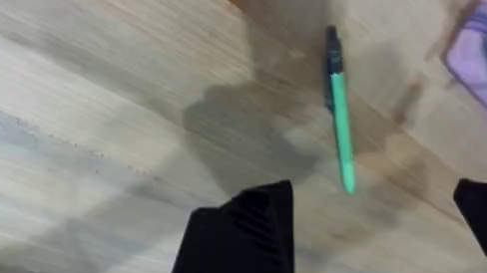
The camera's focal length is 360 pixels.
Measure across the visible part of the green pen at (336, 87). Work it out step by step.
Physical size: about 14.1 cm
Opposite edges: (329, 26), (348, 191)
Size in the image = sqrt((348 - 329)^2 + (191 - 26)^2) = 166 px
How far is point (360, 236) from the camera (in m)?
0.371
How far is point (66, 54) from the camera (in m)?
0.223
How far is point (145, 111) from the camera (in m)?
0.252
